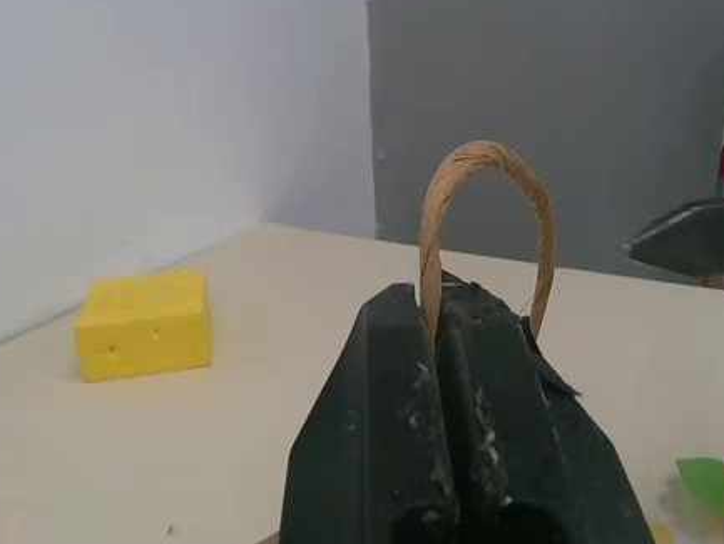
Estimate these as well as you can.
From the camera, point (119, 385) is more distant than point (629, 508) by 0.490 m.
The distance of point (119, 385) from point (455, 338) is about 0.526 m.
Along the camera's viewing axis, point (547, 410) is 0.065 m out.
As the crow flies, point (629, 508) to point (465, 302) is 0.031 m.
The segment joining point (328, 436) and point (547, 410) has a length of 0.022 m.
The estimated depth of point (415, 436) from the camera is 0.062 m.
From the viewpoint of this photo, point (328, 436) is 0.067 m away.
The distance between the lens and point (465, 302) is 0.082 m.
